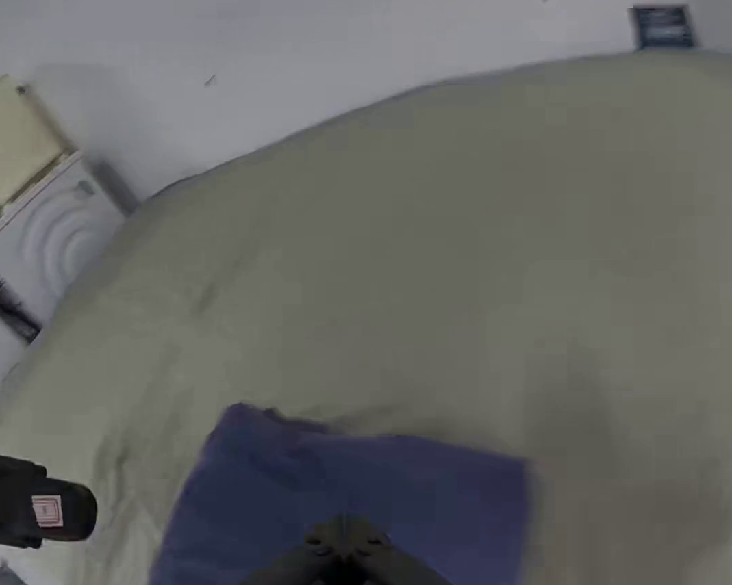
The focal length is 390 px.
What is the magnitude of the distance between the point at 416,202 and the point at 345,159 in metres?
0.284

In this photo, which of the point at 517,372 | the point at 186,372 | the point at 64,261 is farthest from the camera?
the point at 64,261

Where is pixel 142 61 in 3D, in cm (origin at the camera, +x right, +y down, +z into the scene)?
(-71.2, -79.3, 101.5)

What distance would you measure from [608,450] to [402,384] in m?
0.146

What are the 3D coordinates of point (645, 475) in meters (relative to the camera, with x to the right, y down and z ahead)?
(0.156, 0.093, 0.161)

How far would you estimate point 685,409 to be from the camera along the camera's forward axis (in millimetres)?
175

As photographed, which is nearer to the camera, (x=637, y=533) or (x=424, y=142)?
(x=637, y=533)

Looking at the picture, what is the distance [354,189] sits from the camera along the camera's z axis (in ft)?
1.827

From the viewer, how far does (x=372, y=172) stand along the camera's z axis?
23.00 inches

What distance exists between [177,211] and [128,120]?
604 mm

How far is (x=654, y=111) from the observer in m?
0.448

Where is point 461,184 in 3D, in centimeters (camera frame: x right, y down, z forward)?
(11.4, -13.2, 45.4)

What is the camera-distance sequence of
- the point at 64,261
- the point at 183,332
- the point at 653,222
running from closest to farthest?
the point at 653,222 < the point at 183,332 < the point at 64,261

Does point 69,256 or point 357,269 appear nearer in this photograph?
point 357,269

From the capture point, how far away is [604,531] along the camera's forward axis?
15.1 cm

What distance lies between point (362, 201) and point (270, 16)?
0.794m

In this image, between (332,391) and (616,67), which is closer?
(332,391)

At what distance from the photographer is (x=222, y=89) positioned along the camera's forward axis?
106.4 centimetres

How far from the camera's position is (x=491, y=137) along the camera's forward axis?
53.6 cm

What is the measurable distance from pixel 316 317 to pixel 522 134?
40.2 centimetres

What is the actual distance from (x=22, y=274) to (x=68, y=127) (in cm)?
70.8

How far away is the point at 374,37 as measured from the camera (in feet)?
2.942

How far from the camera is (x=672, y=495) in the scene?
0.146 metres
